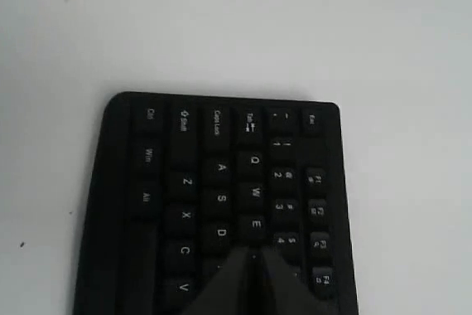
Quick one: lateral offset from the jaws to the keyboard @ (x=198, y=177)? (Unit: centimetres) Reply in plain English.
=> 2.9 cm left, roughly.
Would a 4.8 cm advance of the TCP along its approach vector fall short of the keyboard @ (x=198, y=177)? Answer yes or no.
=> yes
